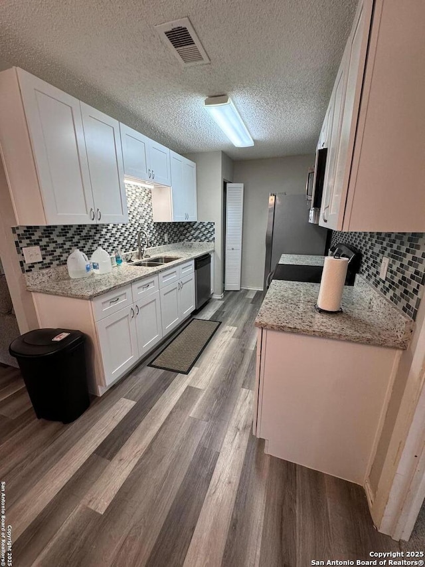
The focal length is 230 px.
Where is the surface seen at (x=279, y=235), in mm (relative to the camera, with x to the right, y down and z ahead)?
(983, -705, 3330)

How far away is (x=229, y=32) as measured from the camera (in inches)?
50.2

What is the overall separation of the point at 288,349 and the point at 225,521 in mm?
910

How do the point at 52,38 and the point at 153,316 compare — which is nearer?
the point at 52,38

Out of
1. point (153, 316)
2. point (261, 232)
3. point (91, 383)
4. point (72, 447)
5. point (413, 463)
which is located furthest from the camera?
point (261, 232)

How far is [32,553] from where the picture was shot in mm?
1022

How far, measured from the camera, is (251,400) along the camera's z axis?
6.21ft

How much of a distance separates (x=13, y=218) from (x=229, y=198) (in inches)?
131

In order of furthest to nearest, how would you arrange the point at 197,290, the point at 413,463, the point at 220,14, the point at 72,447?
the point at 197,290
the point at 72,447
the point at 220,14
the point at 413,463

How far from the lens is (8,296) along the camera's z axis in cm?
210

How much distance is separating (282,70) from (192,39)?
0.67 metres

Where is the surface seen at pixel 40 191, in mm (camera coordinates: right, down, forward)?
(-1195, -643, 1573)

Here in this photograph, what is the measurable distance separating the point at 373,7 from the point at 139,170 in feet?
7.27

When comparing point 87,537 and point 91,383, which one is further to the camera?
point 91,383

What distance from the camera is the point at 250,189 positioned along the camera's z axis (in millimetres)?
4301

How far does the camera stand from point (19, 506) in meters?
1.19

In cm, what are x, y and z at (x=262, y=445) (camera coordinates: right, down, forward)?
(34, 109, 152)

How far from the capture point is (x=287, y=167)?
13.2ft

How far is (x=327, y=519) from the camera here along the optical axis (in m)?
1.14

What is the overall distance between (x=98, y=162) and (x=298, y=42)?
1691 millimetres

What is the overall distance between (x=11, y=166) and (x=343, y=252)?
8.74 feet

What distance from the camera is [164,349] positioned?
2.61 meters
